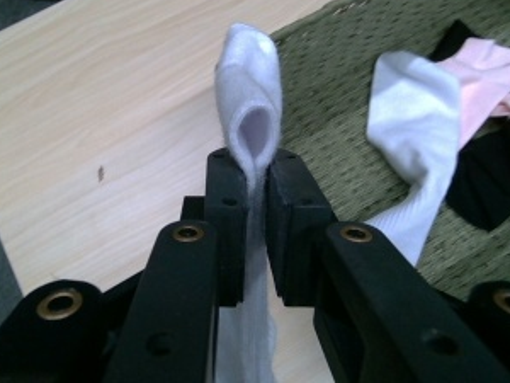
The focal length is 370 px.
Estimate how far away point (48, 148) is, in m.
0.38
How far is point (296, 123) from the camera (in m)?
0.37
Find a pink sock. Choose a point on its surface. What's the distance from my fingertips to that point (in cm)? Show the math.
Where the fingertips would meet: at (259, 185), depth ≈ 11.2 cm
Pink sock: at (490, 67), depth ≈ 36.6 cm
Ahead = object depth − fingertip depth = 36.6 − 11.2 = 25.4 cm
Right of the fingertips ≈ 25.5 cm
Down from the fingertips ≈ -11.4 cm
Total distance = √(ahead² + right² + down²) = √(25.4² + 25.5² + (-11.4)²) = 37.8 cm
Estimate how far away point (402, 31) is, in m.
0.37
